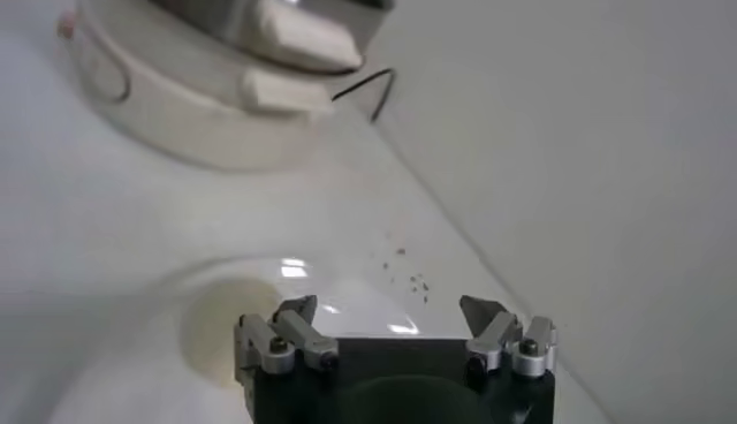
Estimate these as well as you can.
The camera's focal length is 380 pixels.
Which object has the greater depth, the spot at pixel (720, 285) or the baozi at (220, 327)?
the spot at pixel (720, 285)
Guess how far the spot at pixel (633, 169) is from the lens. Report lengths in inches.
16.6 in
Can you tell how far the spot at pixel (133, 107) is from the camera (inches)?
14.1 in
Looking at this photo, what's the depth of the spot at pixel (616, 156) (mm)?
432 mm
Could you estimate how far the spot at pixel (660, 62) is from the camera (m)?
0.384 m
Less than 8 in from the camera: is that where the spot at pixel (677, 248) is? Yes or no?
no
